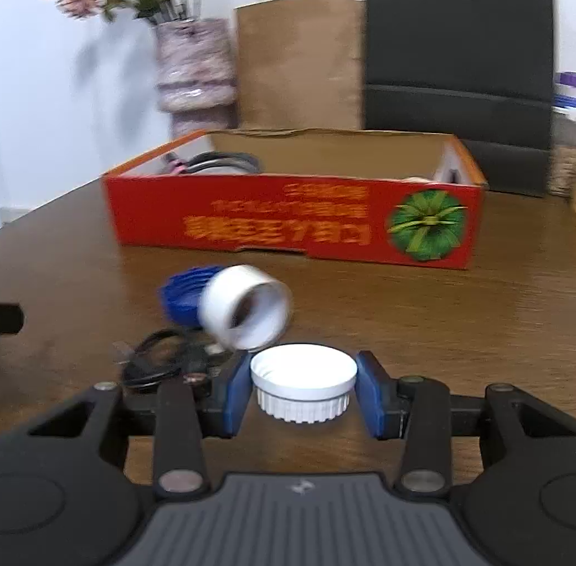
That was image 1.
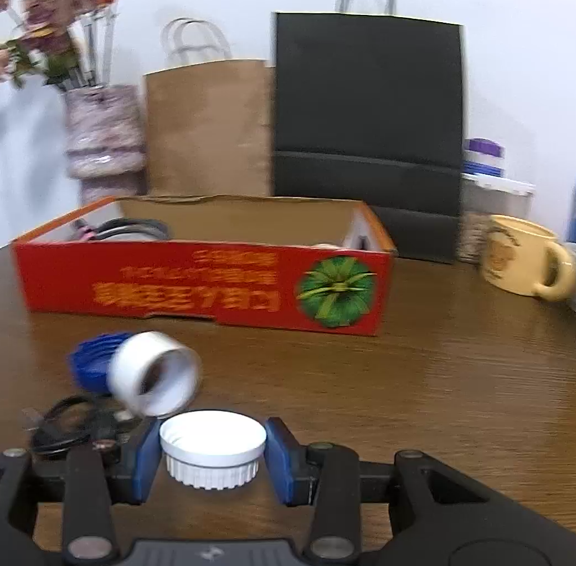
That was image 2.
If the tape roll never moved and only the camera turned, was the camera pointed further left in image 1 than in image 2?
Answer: yes
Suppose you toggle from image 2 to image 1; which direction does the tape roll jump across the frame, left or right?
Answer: right
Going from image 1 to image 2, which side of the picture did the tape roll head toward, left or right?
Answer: left
